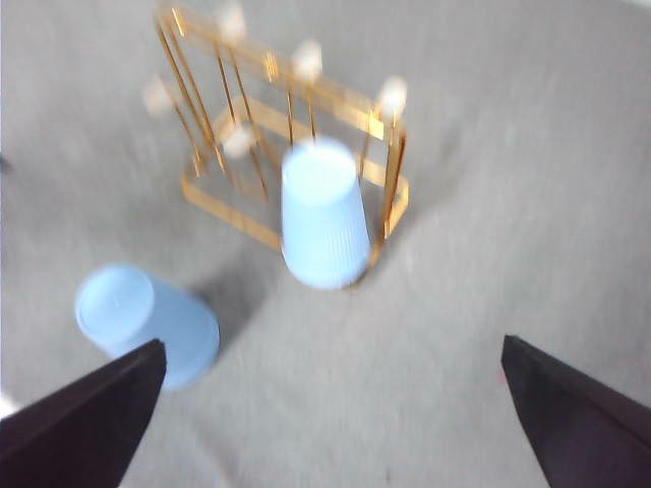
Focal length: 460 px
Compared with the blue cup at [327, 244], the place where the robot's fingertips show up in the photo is lower.
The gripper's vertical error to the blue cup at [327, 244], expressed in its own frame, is 6.5 cm down.
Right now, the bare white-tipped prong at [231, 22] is 37.4 cm from the gripper tips.
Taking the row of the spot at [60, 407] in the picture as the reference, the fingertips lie above it.
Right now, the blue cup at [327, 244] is 25.3 cm from the gripper tips.
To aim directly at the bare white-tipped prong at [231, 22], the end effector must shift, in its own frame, up.
